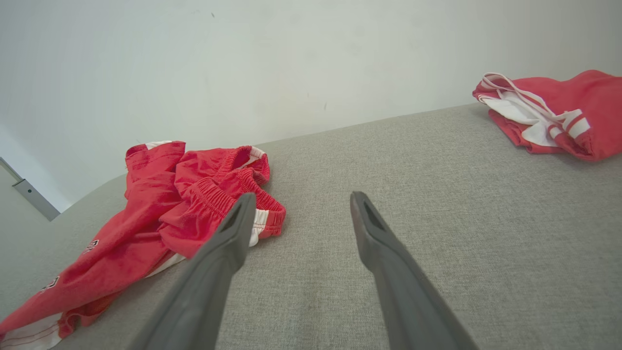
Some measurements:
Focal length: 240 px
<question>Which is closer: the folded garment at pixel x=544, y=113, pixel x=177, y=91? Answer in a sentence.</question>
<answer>Between the folded garment at pixel x=544, y=113 and pixel x=177, y=91, the one closer to the camera is the folded garment at pixel x=544, y=113.</answer>
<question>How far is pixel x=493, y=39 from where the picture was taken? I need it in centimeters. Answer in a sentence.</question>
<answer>From the lens, pixel x=493, y=39 is about 45.3 centimeters away.</answer>
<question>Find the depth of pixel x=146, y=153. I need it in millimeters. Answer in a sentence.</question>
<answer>The range from the camera to pixel x=146, y=153 is 355 millimeters.</answer>
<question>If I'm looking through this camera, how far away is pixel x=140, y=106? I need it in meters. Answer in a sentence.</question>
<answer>From the lens, pixel x=140, y=106 is about 0.656 meters away.</answer>
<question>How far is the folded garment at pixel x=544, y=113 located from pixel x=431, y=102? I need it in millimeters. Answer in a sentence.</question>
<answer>From the folded garment at pixel x=544, y=113 to pixel x=431, y=102 it is 337 millimeters.</answer>
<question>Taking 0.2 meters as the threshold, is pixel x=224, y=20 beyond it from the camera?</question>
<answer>yes</answer>
